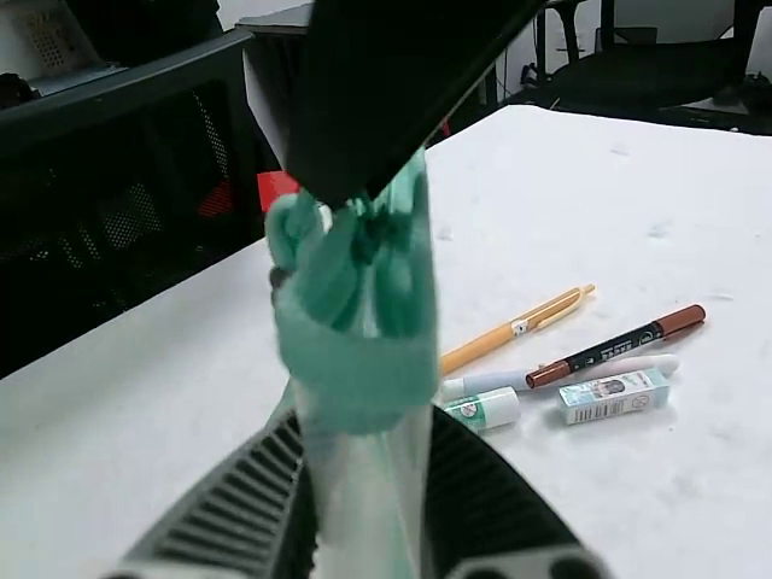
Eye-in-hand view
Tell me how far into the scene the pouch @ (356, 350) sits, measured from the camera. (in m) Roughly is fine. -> 0.10
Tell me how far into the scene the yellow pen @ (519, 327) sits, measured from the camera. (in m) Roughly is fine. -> 0.36
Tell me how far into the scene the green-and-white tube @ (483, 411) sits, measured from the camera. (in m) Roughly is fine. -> 0.31
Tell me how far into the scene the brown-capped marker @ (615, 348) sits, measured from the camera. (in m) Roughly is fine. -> 0.32
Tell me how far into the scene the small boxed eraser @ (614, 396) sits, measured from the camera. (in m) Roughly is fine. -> 0.30
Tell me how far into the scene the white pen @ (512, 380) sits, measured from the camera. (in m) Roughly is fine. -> 0.32
